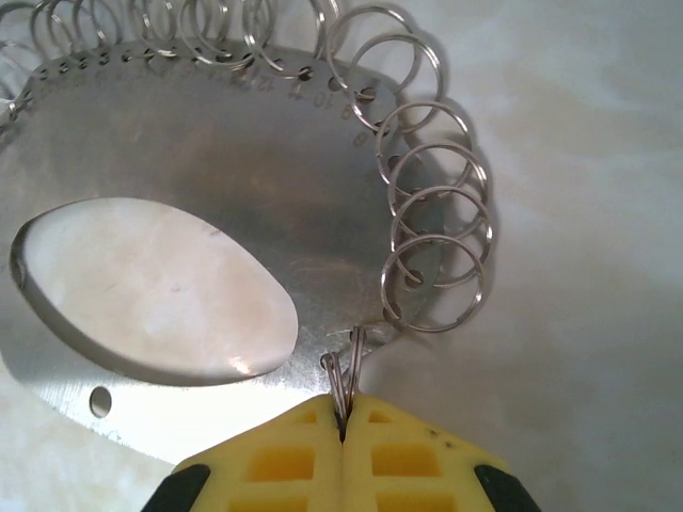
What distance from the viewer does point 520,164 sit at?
0.303 ft

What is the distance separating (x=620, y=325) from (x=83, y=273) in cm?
15.1

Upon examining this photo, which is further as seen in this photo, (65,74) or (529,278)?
(65,74)

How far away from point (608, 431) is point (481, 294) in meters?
0.036

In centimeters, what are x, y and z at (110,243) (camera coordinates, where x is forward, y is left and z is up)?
(13.4, 7.4, 0.5)

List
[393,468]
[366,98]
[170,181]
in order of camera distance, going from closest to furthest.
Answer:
1. [393,468]
2. [366,98]
3. [170,181]

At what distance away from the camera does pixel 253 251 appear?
11.3cm

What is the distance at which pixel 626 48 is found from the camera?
3.42 inches

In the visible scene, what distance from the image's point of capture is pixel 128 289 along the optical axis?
0.425 feet

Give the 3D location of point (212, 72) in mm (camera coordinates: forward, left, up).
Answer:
(121, 37, 55)

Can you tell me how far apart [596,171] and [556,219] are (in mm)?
13

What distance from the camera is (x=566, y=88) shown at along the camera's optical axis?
9.0cm

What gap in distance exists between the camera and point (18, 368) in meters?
0.142

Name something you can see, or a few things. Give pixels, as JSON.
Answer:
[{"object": "keyring", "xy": [249, 45]}]

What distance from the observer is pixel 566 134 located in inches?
3.53

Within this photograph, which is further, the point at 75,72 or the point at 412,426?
the point at 75,72

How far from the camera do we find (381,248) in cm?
10.0

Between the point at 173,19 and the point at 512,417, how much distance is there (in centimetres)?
14.6
